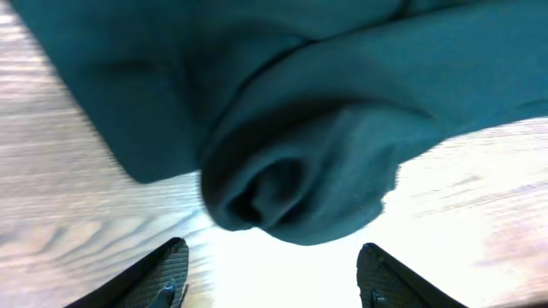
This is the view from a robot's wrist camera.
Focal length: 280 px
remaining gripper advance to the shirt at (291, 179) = 9.2 centimeters
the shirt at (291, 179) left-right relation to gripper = right
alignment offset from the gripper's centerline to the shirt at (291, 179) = right by 1.2 centimeters, then down by 2.6 centimeters
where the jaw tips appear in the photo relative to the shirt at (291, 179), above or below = below
